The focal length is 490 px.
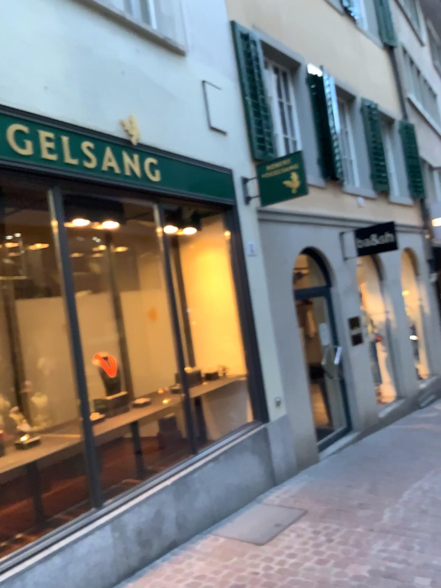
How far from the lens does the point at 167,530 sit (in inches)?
144

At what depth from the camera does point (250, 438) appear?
15.8 feet

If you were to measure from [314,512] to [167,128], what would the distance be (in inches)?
142

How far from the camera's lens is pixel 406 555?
3.31m

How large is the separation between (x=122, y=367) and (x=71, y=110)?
2.04 m

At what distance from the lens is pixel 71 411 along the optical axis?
4.07m

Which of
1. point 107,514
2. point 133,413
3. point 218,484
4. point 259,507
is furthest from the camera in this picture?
point 259,507

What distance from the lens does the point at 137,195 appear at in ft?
13.1

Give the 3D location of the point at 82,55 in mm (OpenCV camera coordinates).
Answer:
(-1012, -1721, 3652)

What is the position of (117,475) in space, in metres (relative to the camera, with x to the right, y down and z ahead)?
(-0.89, 1.63, 4.28)

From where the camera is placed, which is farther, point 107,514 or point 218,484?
point 218,484

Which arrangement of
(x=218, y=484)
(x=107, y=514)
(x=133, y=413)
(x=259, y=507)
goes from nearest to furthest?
(x=107, y=514) < (x=133, y=413) < (x=218, y=484) < (x=259, y=507)

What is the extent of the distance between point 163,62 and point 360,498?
440 cm

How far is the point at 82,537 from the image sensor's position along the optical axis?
119 inches

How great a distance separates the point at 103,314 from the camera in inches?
170

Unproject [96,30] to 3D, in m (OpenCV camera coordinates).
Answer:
(-0.95, -1.99, 3.81)

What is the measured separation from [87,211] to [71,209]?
0.51ft

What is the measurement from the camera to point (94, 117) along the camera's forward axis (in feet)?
12.0

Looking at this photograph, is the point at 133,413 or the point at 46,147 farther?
the point at 133,413

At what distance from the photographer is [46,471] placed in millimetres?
4316

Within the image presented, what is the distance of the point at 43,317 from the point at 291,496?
289 cm

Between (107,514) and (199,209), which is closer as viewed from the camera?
(107,514)

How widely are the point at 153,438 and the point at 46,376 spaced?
1.28 m
